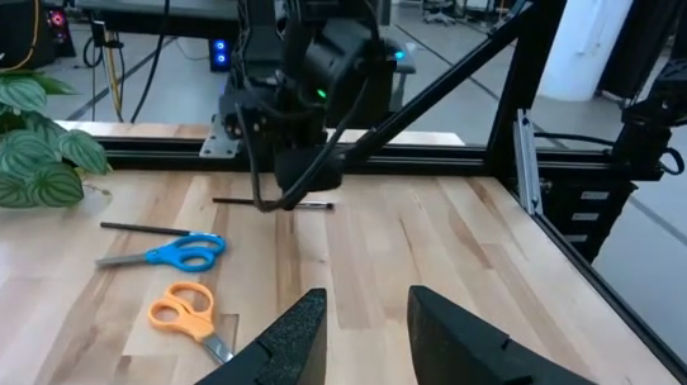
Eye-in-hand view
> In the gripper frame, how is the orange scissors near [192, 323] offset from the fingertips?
left 0.126 metres / down 0.133 metres / forward 0.198 metres
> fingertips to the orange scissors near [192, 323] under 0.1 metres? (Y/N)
N
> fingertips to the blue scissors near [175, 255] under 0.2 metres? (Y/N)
N
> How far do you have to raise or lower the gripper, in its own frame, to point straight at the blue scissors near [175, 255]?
down 0.109 metres
